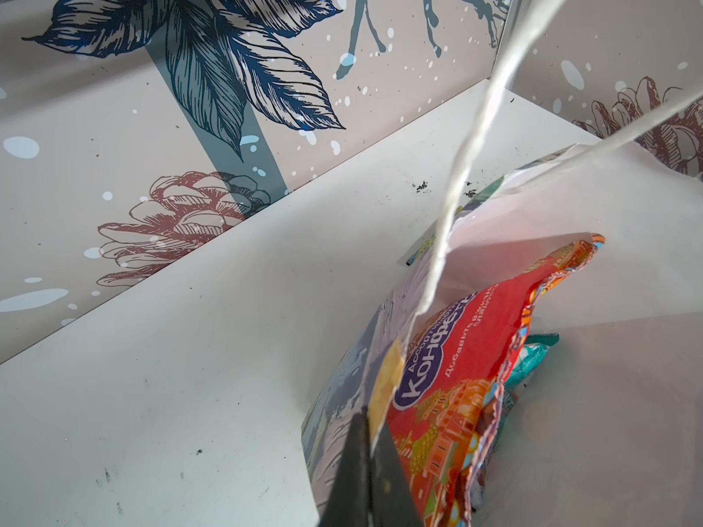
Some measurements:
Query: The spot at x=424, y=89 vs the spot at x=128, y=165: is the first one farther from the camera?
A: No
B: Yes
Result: B
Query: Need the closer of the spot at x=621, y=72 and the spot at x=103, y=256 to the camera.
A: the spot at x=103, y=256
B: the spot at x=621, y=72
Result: A
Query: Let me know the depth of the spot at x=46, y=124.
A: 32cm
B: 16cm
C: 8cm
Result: A
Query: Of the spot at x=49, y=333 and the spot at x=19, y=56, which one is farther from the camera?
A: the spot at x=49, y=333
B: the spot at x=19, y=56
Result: A
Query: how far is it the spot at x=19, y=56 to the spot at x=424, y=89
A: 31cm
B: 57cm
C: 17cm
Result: B
